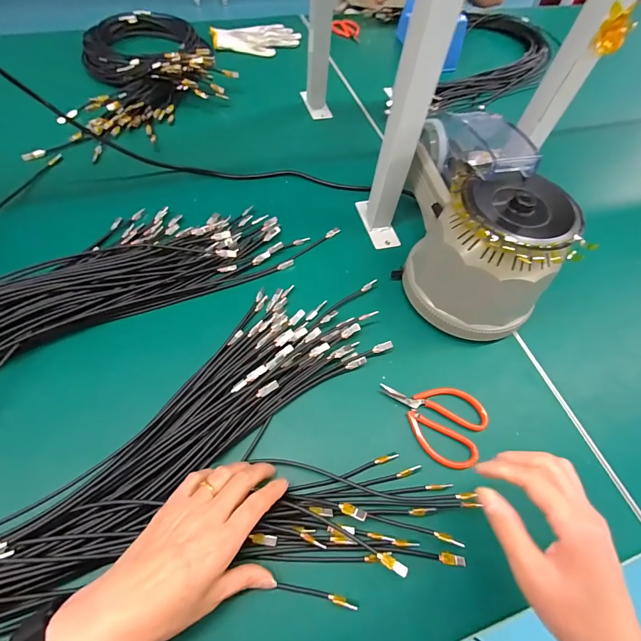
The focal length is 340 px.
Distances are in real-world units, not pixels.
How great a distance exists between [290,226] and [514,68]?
0.75 m

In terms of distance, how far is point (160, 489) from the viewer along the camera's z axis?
30.2cm

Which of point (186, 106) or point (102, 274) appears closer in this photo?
point (102, 274)

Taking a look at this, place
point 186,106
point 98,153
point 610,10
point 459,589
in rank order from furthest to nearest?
point 186,106
point 98,153
point 610,10
point 459,589

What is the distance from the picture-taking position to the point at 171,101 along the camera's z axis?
0.65 meters

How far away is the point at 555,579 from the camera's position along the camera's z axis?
0.21 meters

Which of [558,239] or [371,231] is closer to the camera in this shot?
[558,239]

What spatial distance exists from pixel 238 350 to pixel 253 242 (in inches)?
6.72

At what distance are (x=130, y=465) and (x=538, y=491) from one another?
331 mm

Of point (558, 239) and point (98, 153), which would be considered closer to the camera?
point (558, 239)

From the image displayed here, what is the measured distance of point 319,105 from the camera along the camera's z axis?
0.66m

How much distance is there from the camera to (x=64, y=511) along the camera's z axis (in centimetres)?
28.4

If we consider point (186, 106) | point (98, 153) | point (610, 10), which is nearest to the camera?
point (610, 10)

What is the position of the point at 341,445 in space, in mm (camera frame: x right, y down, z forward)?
(21, 129, 350)

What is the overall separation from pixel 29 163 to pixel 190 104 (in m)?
0.29

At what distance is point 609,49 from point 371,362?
0.40m

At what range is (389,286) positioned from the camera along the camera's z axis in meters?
0.45

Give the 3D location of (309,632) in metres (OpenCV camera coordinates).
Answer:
(-0.009, 0.253, 0.276)

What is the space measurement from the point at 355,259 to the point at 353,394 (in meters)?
0.20

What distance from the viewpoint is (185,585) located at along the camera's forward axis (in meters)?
0.23

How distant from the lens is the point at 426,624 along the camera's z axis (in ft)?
0.92

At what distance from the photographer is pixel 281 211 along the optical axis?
51.5 cm

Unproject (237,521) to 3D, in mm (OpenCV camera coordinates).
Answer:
(-64, 153, 259)
